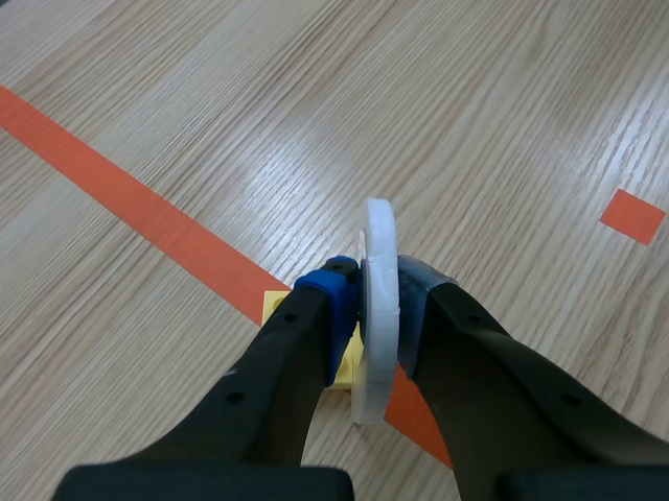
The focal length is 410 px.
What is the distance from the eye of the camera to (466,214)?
17.7 centimetres

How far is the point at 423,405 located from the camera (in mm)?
148

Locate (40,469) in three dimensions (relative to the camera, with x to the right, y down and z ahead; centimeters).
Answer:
(-11.3, 8.0, 15.4)

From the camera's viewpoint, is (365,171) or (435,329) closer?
(435,329)

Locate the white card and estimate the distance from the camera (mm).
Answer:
(377, 303), 91 mm

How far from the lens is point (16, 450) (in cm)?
15.7

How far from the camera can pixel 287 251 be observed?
0.586 feet

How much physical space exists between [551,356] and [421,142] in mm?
109

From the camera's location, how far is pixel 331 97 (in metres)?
0.21

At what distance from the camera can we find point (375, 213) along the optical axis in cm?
10.2

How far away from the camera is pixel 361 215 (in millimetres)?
182

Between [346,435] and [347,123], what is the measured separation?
5.61 inches

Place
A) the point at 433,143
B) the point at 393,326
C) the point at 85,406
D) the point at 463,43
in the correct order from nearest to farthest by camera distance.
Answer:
the point at 393,326, the point at 85,406, the point at 433,143, the point at 463,43

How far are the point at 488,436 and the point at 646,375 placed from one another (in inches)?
4.22

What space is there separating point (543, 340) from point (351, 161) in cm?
11.2

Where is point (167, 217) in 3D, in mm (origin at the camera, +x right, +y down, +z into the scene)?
(-80, -20, 193)

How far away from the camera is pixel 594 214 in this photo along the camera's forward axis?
170 mm

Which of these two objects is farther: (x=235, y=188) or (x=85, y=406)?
(x=235, y=188)
